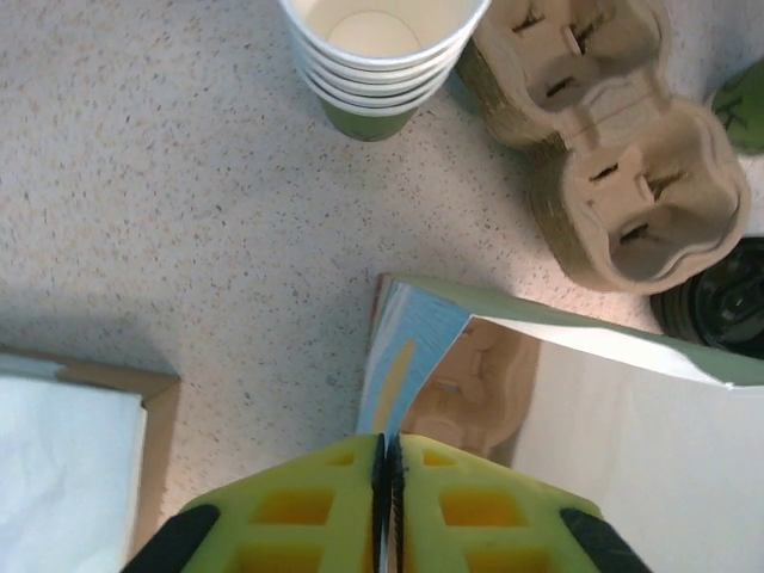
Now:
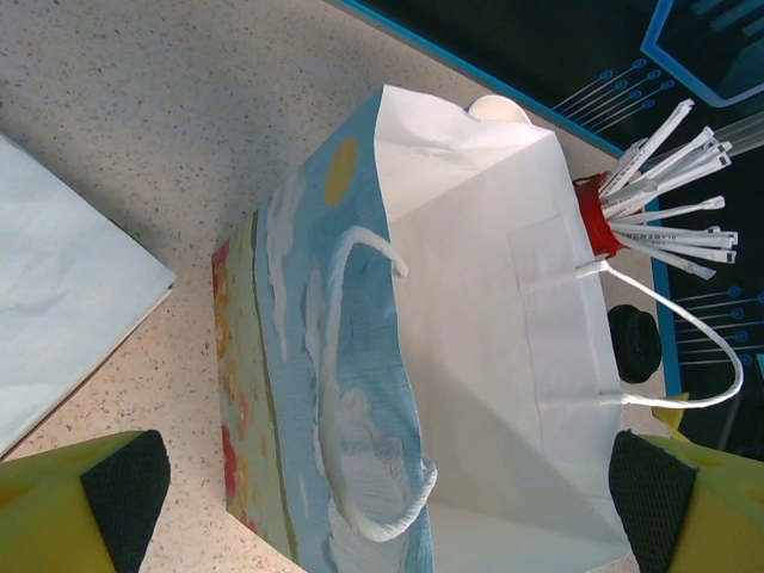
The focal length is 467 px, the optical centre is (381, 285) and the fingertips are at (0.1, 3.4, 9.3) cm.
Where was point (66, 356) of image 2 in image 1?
[103, 517]
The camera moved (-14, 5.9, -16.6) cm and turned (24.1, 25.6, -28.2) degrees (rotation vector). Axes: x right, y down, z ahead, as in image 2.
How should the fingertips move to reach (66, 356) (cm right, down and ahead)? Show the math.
Same point in image 1: (103, 517)
Lens distortion: small
Without the rotation = (103, 517) rotated by (-24.1, -25.6, 28.2) degrees = (-956, 699)
Disparity in x = -956 - 66 = -1022 px
Pixels from centre = -956 - 381 = -1337 px
Depth = (focal length * move right - pixels from centre * move ahead) / disparity = (467 * (-14) - (-1337) * (-16.6)) / (-1022) = (-6538 - 22194.2) / (-1022) = -28732.2 / (-1022) = 28.1 cm
Right of the camera ~ -19.3 cm
Down from the camera ~ 4.3 cm
Offset = (right, down, depth) - fingertips = (-19.3, 4.3, 28.1) - (0.1, 3.4, 9.3) = (-19.4, 0.9, 18.8) cm
Between the fingers? no
